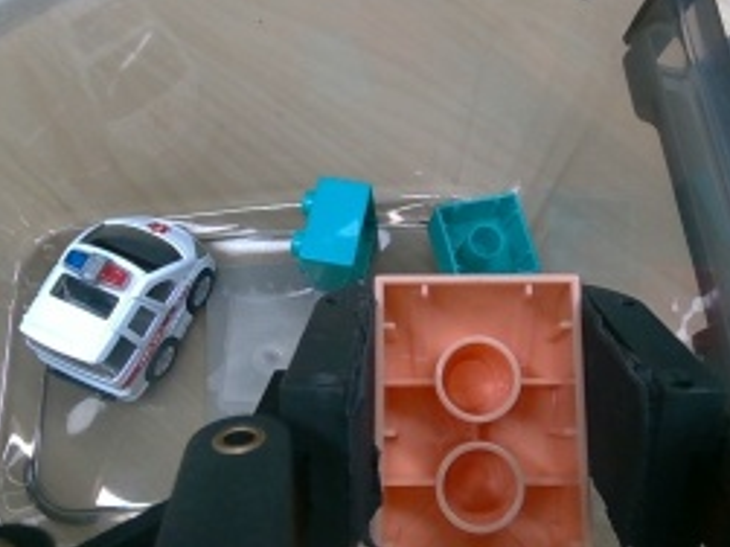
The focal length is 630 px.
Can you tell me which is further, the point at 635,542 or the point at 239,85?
the point at 239,85

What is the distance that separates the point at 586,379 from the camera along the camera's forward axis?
0.287 feet

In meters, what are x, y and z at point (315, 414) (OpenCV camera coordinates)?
(-0.006, 0.016, 0.073)

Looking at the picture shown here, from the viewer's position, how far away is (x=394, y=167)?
10.54 inches

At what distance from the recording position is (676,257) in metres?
0.137

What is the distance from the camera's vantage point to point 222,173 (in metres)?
0.269

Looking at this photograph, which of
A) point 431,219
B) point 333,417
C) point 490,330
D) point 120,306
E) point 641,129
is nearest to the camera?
point 333,417

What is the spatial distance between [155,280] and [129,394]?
42 millimetres

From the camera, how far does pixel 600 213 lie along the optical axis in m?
0.178

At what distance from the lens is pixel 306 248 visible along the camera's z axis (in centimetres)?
21.8

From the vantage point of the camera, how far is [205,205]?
26.4 centimetres

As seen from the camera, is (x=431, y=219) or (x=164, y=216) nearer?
(x=431, y=219)

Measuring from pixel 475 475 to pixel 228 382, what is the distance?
6.35 inches

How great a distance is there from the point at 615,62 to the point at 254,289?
15.1cm

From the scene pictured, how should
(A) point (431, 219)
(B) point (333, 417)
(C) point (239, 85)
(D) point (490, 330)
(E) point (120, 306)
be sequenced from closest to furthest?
(B) point (333, 417)
(D) point (490, 330)
(E) point (120, 306)
(A) point (431, 219)
(C) point (239, 85)

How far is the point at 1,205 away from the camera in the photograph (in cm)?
27.0

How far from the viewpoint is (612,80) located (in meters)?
0.162

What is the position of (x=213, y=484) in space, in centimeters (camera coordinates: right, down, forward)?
(-1.5, 2.1, 6.3)

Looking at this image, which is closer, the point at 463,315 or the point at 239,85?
the point at 463,315

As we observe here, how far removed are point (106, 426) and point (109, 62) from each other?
0.526 feet

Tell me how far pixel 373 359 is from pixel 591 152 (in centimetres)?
12.1

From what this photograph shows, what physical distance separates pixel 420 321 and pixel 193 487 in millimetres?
43

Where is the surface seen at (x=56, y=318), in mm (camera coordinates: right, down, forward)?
(-95, 14, 204)
